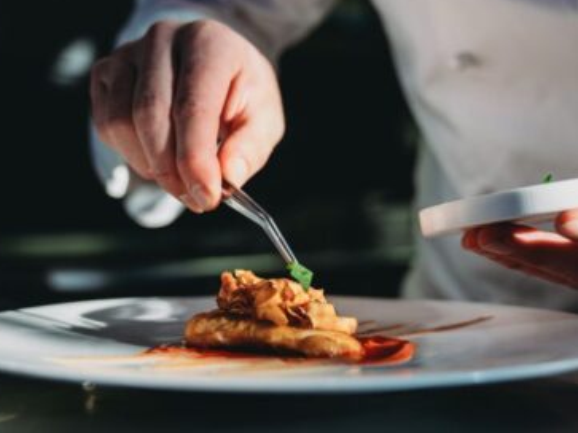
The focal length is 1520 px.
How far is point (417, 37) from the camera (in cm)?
103.8
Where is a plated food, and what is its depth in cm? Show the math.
Pixel: (284, 322)
Edges: (191, 317), (411, 346)
Size in pixels = √((411 − 191)² + (346 − 317)²) = 222 px
Physical size ≈ 10.3 cm
Distance = focal length × physical size ÷ size in pixels = 1520 × 10.3 ÷ 222 = 70.5 cm
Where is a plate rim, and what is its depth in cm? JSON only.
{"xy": [289, 381], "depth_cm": 56.6}
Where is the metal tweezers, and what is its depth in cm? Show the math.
Pixel: (257, 218)
Edges: (223, 182), (298, 261)
Size in pixels = √((298 − 223)² + (261 − 182)²) = 109 px
Physical size ≈ 5.7 cm
Distance = focal length × physical size ÷ size in pixels = 1520 × 5.7 ÷ 109 = 79.5 cm
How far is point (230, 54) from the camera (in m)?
0.834
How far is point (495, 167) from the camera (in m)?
1.004
